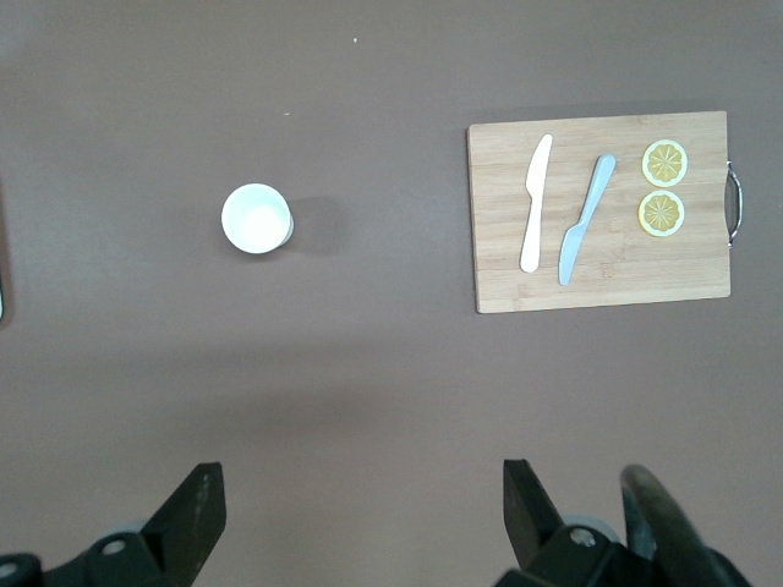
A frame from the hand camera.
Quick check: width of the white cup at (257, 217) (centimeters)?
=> 7.6 centimeters.
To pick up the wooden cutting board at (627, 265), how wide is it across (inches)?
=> 12.7 inches.
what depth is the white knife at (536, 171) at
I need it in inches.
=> 23.1 inches.
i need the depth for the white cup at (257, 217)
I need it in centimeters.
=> 54.6 centimeters.
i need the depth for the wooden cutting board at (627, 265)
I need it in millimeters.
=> 601 millimeters.
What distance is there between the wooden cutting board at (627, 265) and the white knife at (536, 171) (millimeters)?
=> 168 millimeters.
